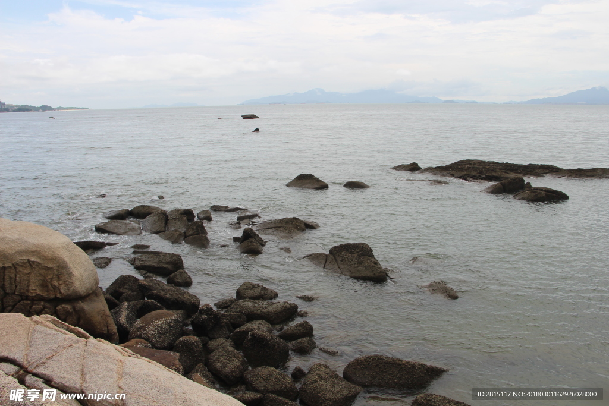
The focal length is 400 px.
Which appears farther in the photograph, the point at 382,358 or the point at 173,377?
the point at 382,358

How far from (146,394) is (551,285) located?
1180 cm

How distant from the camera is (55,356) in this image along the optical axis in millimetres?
5191

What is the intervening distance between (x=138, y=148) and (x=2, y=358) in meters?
48.1

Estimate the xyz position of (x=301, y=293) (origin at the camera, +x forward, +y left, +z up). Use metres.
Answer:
(11.73, 0.10, -2.65)

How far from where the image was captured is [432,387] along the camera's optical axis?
781cm

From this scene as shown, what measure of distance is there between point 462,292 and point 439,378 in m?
4.10

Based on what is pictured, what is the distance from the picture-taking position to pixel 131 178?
97.0 ft

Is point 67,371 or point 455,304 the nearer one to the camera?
point 67,371

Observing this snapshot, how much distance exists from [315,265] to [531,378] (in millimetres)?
7051

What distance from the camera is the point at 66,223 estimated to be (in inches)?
731

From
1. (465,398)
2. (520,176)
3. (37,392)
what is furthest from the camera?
(520,176)

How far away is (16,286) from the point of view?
7727 millimetres

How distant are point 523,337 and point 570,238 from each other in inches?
354

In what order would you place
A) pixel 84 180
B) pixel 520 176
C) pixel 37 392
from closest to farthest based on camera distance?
1. pixel 37 392
2. pixel 520 176
3. pixel 84 180

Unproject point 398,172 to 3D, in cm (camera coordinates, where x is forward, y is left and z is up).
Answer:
(3162, -745, 245)

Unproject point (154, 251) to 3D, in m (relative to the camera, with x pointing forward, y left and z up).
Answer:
(14.95, 5.59, -1.80)

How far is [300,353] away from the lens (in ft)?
29.0

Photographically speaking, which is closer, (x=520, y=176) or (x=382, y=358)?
(x=382, y=358)

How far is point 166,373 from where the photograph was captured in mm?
5555

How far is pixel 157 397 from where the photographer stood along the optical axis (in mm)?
4785

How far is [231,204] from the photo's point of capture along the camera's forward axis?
22.3 metres

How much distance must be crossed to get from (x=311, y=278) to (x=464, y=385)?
18.9 feet
